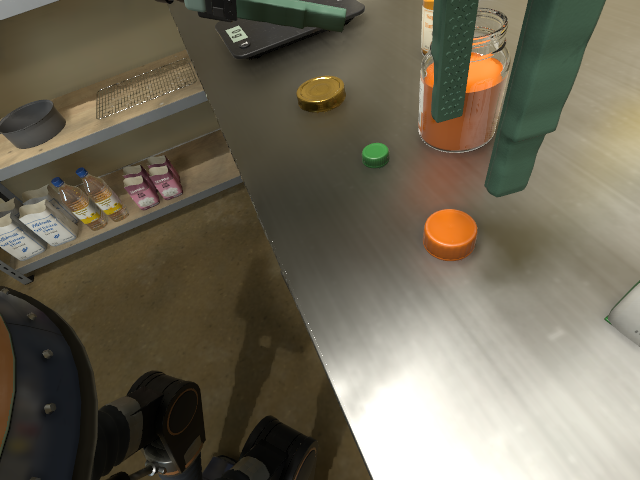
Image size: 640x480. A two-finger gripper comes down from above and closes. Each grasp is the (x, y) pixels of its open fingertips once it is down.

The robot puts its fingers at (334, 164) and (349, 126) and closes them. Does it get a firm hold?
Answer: No

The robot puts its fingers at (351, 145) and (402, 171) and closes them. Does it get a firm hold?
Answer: Yes

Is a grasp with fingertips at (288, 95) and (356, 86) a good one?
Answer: Yes

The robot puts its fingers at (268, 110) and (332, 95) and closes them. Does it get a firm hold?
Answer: No

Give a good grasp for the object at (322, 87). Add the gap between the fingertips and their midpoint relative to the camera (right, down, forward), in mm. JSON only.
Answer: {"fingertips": [[289, 104], [353, 89]], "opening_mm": 80, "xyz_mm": [2, -176, 443]}

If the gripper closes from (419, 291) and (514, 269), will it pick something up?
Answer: No

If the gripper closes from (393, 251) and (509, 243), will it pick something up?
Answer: Yes

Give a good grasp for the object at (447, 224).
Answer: [[409, 234], [489, 245]]

